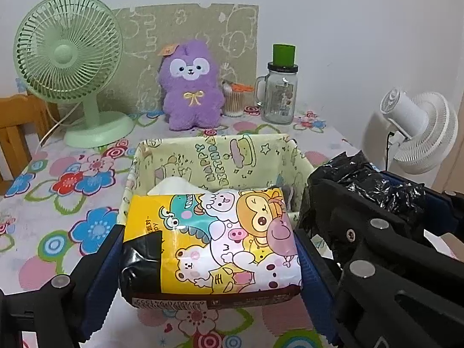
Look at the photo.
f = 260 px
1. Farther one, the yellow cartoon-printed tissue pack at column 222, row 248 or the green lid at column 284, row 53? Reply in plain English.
the green lid
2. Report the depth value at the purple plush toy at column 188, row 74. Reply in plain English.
About 560 mm from the camera.
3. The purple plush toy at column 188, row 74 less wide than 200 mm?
yes
